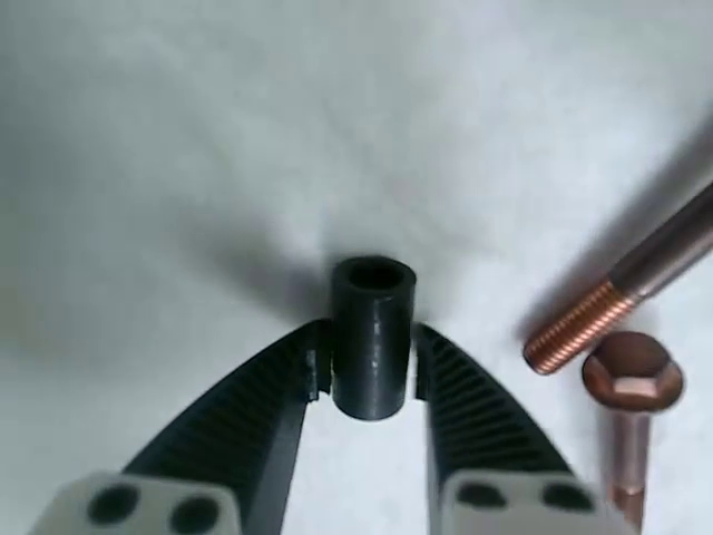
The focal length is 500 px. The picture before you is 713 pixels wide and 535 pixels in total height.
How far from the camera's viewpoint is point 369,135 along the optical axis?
98mm

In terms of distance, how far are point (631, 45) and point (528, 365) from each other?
0.237 ft

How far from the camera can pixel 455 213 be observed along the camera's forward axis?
0.346 ft

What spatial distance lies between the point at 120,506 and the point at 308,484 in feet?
0.288

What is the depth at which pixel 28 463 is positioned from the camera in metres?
0.153

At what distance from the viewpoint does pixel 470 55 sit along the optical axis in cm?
9.0

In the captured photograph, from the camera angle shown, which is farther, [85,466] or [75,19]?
[85,466]

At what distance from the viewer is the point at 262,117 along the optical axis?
0.097 m

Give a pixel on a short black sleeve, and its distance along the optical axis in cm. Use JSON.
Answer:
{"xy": [374, 318], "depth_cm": 11.1}

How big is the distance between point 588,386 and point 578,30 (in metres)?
0.078

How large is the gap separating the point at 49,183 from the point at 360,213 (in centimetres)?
6.6

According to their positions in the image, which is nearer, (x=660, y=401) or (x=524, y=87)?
(x=524, y=87)

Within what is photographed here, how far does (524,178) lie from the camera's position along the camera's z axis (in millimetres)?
101

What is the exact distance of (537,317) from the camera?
0.118 m

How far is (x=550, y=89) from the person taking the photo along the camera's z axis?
0.093 m

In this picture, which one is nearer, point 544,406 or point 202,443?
point 202,443

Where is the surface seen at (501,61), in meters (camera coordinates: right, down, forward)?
(0.024, -0.037, 0.091)

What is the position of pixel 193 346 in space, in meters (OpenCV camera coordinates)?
(-0.044, 0.020, 0.126)
